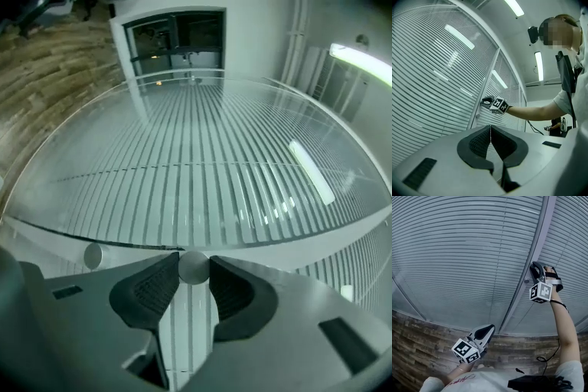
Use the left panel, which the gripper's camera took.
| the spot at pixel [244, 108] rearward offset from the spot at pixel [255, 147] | 11.3 centimeters |
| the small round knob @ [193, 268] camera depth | 9.8 centimeters |
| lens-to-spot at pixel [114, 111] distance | 42.2 centimeters |
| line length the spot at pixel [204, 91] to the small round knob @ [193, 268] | 71.8 centimeters |
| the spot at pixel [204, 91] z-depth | 47.6 centimeters |
